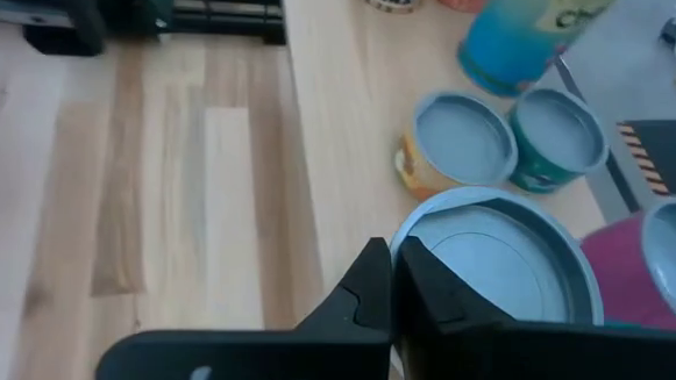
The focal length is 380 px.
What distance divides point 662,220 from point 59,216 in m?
0.40

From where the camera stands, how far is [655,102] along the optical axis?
6.072 feet

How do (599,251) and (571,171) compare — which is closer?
(599,251)

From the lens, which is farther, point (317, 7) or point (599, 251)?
point (317, 7)

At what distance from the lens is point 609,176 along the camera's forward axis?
1558mm

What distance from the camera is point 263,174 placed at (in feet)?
1.22

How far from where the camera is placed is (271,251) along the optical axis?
341 millimetres

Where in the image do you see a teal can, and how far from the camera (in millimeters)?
(560,137), 232 millimeters

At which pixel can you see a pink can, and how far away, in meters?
(657, 271), 0.138 meters

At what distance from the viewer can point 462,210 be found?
0.12 m

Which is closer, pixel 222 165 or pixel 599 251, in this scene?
pixel 599 251

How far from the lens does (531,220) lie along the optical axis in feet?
0.39

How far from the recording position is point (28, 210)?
0.32 metres

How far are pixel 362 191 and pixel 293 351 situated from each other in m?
0.18

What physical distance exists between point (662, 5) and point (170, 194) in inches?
123.95

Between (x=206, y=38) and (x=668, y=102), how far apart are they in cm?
235.5

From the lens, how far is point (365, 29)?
0.28m

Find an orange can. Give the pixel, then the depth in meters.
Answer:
(454, 143), 0.214 meters

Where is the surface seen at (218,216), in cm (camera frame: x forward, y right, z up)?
(34.6, -10.8, -2.4)

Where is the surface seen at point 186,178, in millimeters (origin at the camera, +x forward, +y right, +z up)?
(356, -140, 11)
